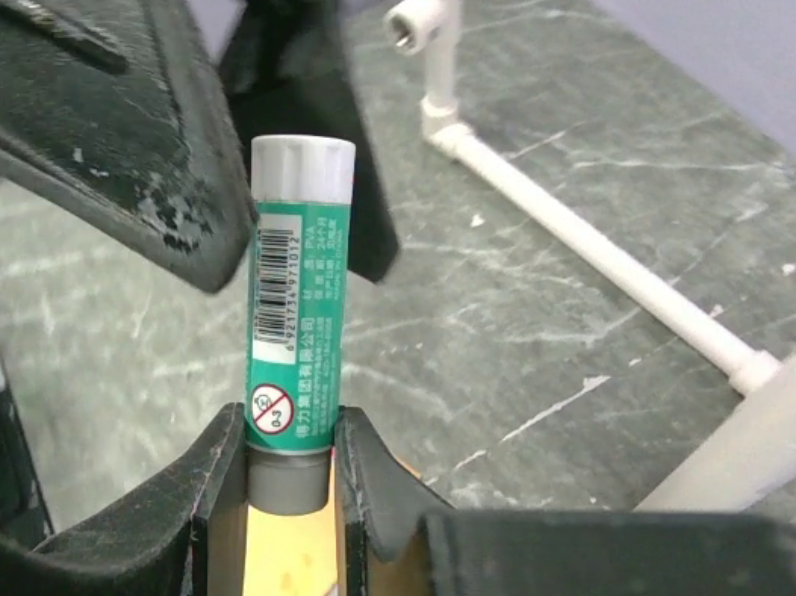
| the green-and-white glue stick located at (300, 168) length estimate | 73 mm |
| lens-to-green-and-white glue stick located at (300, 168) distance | 117 mm |
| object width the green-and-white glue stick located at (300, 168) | 17 mm |
